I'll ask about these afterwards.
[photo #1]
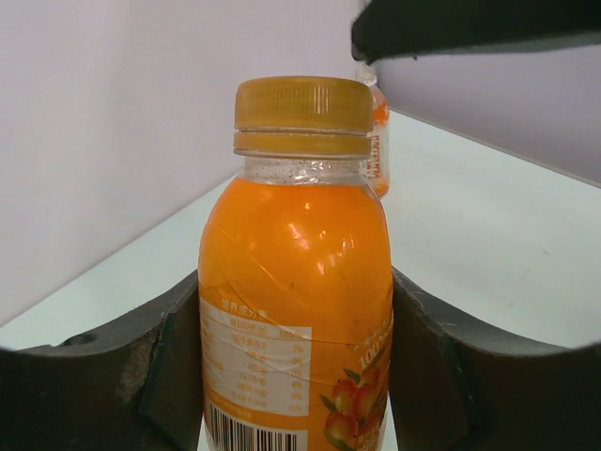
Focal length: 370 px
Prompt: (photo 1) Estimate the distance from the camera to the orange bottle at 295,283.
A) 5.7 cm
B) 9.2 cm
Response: B

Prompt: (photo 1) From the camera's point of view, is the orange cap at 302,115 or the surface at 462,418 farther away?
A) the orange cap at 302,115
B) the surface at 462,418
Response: A

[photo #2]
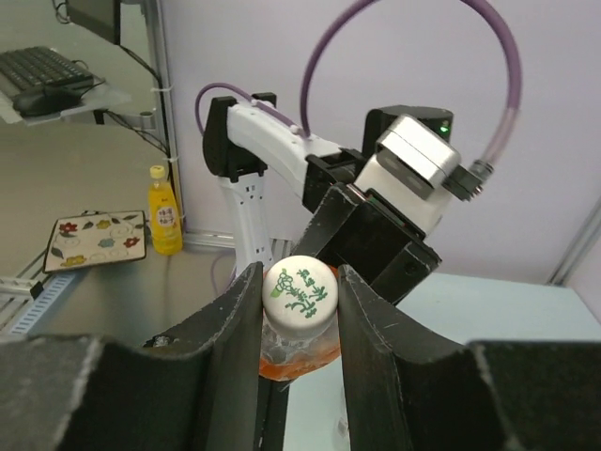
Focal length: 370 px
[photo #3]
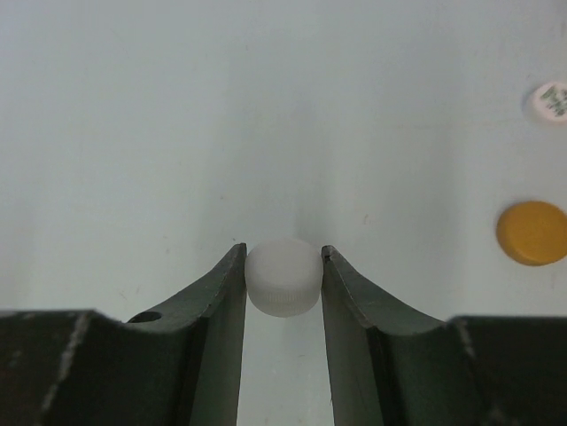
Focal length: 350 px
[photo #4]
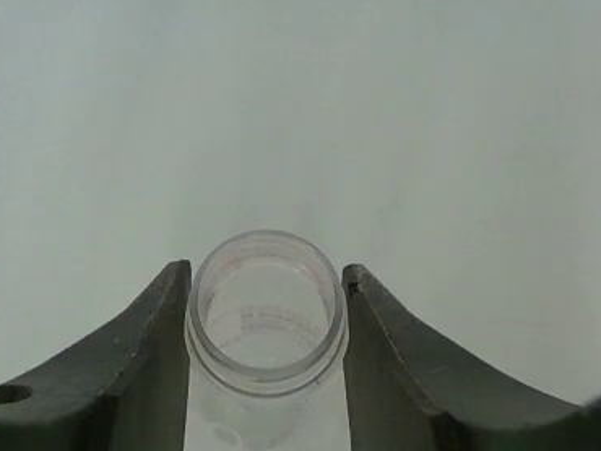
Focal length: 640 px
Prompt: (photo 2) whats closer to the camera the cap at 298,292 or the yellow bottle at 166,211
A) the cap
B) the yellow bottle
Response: A

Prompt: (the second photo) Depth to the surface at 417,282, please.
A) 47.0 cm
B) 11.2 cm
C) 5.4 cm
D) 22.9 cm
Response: D

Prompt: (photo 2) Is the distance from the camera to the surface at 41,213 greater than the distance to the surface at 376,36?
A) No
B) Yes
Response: B

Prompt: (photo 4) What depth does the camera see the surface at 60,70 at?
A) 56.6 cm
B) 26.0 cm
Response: A

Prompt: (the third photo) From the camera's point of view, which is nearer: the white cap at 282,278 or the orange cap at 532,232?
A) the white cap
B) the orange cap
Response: A

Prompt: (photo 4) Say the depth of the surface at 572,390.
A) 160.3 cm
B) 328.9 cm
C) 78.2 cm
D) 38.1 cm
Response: D

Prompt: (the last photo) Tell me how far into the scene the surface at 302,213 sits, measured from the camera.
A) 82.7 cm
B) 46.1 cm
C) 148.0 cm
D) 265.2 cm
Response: B

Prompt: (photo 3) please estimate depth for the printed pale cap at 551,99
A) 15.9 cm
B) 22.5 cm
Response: B

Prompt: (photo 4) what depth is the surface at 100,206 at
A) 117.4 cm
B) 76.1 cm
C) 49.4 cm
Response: C

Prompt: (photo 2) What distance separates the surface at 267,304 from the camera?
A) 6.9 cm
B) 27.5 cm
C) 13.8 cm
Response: C

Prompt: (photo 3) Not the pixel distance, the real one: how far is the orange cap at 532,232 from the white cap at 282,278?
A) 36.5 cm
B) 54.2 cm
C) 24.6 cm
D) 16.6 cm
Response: D

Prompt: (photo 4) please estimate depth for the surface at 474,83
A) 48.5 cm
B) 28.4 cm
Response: A

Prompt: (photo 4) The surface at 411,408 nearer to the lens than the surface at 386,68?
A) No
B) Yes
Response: B

